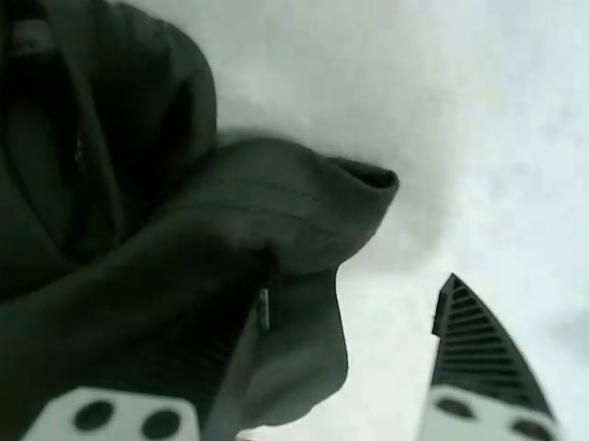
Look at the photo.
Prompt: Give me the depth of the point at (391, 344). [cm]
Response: I'd say 15.9 cm.

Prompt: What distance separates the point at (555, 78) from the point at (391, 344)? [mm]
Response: About 109 mm apart.

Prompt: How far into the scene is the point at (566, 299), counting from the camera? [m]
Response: About 0.130 m from the camera.

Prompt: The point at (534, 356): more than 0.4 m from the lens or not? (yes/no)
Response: no

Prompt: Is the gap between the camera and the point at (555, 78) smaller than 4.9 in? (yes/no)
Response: yes

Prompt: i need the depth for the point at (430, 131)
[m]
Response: Somewhere near 0.096 m.

